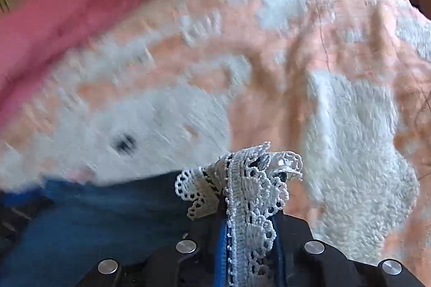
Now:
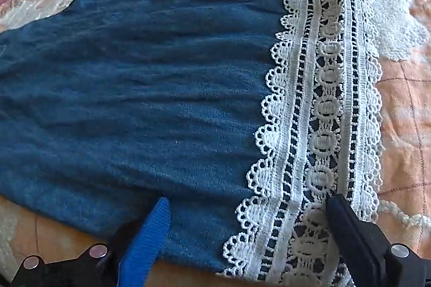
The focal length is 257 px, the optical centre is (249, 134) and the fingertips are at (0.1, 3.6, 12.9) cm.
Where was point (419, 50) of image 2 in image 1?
[397, 238]
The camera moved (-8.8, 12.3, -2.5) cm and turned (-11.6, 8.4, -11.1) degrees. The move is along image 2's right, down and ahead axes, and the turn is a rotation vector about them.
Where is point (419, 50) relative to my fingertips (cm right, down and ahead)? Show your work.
Same point in image 1: (397, 238)
Lens distortion: too large to triangulate
Depth by eye ≈ 17.3 cm
Right of the camera ≈ 14.4 cm
Down from the camera ≈ -7.1 cm
From the fingertips = (right, down, depth) - fingertips = (14.4, -7.1, 17.3) - (0.1, 3.6, 12.9) = (14.3, -10.7, 4.4) cm
Between the fingers? no
